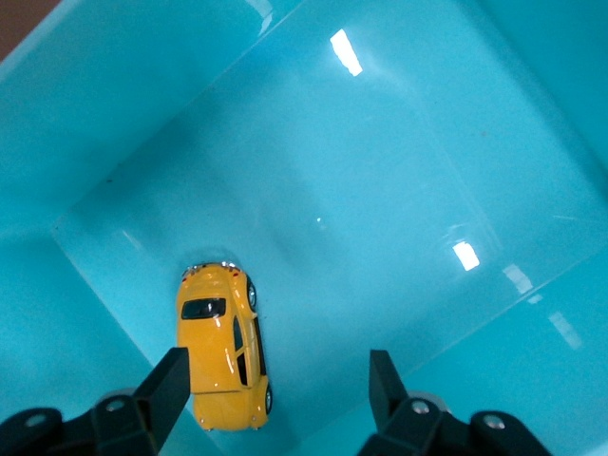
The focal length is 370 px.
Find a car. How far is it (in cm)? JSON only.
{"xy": [223, 346], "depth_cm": 20.7}
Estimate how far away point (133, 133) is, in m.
0.218
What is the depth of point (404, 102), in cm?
21.4
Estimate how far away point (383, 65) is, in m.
0.213
